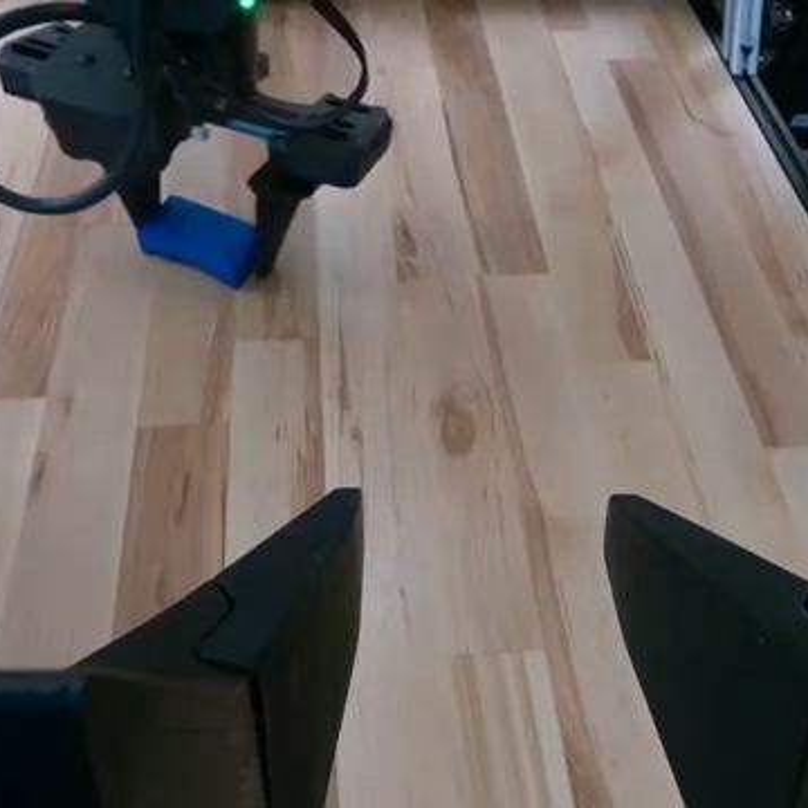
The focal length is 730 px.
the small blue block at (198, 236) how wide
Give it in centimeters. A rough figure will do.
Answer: Approximately 3 centimeters
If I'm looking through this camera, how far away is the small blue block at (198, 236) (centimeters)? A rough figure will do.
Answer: Approximately 39 centimeters
